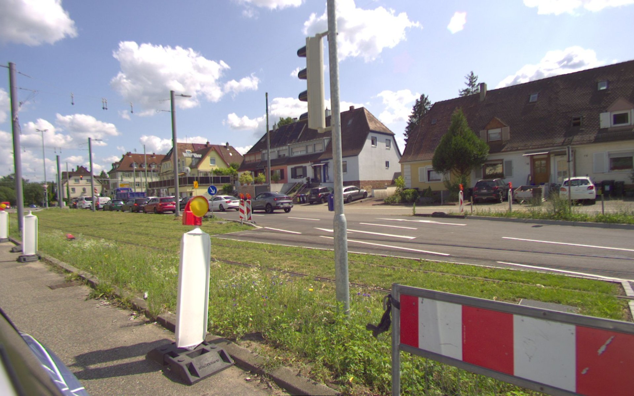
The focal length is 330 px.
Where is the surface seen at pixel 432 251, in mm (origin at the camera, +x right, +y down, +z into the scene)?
(3068, 1350, 8367)

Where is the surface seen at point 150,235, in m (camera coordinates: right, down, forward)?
(-7.21, 1.68, 14.69)

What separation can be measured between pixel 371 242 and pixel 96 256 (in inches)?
296

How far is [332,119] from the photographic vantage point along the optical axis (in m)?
3.77

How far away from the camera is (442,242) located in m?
9.46

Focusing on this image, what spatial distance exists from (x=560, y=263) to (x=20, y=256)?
13.7 m

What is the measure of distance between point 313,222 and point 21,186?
15.2m

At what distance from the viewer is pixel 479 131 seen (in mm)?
28266

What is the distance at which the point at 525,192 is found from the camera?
67.9 ft

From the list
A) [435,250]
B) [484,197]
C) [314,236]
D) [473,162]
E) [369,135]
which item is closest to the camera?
[435,250]

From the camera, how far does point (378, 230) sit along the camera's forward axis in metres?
12.3

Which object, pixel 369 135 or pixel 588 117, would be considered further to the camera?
pixel 369 135

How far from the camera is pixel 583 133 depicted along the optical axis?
22736 millimetres

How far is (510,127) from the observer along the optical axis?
2663 cm

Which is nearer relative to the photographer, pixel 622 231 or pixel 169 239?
pixel 622 231

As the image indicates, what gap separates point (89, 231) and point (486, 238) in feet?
61.4

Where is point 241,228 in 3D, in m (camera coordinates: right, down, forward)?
(-3.38, 1.44, 15.69)

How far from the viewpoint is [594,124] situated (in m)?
22.7

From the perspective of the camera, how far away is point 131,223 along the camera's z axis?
22.2 meters

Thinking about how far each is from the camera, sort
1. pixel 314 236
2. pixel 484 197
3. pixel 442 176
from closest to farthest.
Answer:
pixel 314 236 → pixel 484 197 → pixel 442 176

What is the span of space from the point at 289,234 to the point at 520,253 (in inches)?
306

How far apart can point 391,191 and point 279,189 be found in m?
12.7
